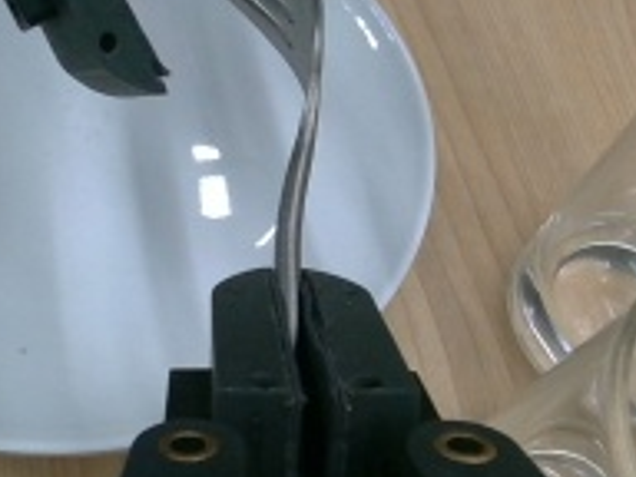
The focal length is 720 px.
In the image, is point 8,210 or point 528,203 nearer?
point 8,210

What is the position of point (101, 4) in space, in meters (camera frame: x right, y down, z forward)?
(-0.035, -0.038, 0.115)

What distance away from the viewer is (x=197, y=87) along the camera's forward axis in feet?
0.734

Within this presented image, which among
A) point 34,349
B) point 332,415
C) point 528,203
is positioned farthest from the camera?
point 528,203

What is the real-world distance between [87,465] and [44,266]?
52 mm

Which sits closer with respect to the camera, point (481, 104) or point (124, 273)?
point (124, 273)

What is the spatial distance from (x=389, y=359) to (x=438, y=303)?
0.444 ft

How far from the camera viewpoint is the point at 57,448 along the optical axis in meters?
0.140

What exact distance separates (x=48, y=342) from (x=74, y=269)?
0.023 metres

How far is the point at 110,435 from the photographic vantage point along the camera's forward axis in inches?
5.70

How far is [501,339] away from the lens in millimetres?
214

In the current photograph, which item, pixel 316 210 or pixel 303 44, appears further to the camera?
pixel 316 210

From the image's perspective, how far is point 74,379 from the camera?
0.518 ft

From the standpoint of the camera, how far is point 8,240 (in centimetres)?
18.0

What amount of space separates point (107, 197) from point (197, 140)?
3.3 cm

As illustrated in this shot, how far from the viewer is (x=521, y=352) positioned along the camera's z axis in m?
0.213

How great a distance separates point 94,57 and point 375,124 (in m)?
0.118

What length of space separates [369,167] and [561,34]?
12.6cm

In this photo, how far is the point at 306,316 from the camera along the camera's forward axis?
0.305 feet

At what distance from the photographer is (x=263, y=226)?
0.201 m

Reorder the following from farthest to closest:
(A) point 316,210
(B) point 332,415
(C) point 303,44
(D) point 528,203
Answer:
(D) point 528,203 → (A) point 316,210 → (C) point 303,44 → (B) point 332,415

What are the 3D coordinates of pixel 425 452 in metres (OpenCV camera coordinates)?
(0.010, 0.021, 0.070)

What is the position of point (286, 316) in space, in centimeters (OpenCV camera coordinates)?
(-0.4, 1.0, 9.2)
